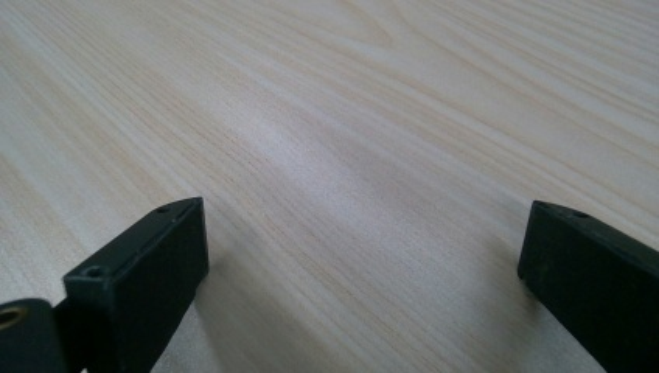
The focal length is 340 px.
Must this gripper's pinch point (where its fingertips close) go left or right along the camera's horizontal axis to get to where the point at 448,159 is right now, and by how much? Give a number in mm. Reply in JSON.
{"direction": "right", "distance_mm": 32}

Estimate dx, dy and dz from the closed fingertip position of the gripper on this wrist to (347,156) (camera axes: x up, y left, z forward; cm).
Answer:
(1.7, 0.3, 0.4)

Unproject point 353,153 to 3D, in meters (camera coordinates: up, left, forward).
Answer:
(0.011, -0.008, 0.116)

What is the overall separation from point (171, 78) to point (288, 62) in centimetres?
4.6

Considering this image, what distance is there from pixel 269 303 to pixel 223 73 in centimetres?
9.1

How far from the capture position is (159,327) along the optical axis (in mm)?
61

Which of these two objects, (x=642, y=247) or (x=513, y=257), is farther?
(x=513, y=257)

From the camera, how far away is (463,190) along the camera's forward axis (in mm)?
110

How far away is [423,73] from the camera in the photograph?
134mm

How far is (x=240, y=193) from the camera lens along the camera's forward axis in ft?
0.359

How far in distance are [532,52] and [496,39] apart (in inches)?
0.60

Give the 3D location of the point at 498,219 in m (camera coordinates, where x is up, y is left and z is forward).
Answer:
(-0.011, -0.053, 0.105)

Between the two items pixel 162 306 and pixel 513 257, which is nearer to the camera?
pixel 162 306

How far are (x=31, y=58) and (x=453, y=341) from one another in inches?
7.42

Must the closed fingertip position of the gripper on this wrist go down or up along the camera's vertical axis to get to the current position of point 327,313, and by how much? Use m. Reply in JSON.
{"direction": "down", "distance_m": 0.028}

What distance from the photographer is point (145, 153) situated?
117mm

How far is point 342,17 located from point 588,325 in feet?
0.457

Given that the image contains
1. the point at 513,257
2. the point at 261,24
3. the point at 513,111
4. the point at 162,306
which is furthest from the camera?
the point at 261,24

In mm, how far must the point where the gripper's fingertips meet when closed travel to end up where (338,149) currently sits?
20

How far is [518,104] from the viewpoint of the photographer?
127 mm

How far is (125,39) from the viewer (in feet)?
0.472

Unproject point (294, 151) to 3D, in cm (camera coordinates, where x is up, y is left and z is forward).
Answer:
(1.2, 1.2, 11.7)

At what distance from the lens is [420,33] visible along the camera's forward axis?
0.145m

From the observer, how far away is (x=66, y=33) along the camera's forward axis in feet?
0.479

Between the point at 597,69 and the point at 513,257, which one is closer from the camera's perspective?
the point at 513,257

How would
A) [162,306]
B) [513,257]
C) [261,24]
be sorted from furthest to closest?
[261,24], [513,257], [162,306]

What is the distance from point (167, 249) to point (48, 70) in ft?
0.410
